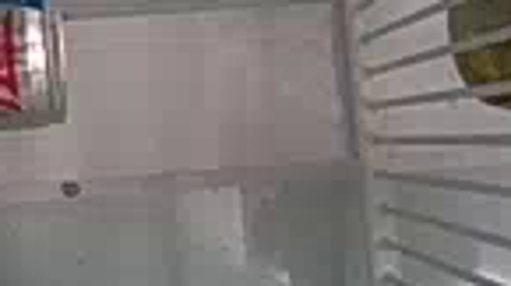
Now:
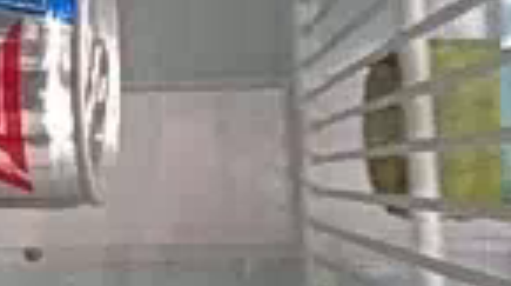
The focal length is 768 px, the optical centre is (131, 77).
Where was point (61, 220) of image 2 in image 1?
[98, 154]
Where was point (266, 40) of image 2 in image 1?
out of view
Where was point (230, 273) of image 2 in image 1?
[280, 195]
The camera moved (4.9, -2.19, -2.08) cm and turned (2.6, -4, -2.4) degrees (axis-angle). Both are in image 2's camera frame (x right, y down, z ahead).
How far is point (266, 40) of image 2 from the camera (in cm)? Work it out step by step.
In image 1: out of view, so can't triangulate
Depth: about 42.6 cm
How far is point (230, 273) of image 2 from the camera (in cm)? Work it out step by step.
In image 1: (280, 195)
Lens distortion: small
Corrected for the turn = (280, 195) rotated by (-2.6, 4, 2.4) degrees = (332, 241)
Shift in x = 332 - 230 = 102 px
Pixels from centre = 332 - 131 = 201 px
Depth = (focal length * move right - pixels from centre * move ahead) / shift = (768 * 4.9 - 201 * (-2.08)) / 102 = (3763.2 - (-418.08)) / 102 = 4181.28 / 102 = 41.0 cm
